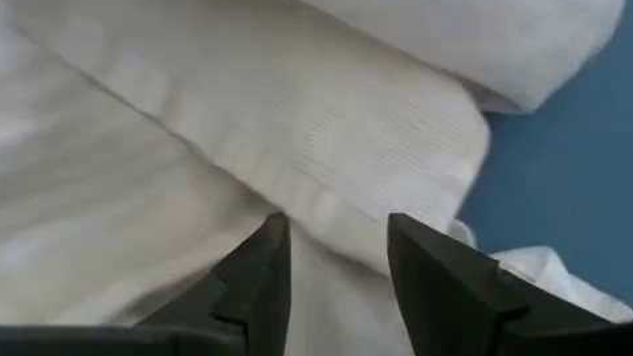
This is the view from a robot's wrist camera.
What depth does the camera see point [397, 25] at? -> 129 millimetres
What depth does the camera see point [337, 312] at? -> 138 millimetres
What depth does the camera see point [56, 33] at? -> 168 millimetres
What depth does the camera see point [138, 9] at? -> 159 millimetres
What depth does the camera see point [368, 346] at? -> 135 millimetres
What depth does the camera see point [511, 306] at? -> 64 millimetres
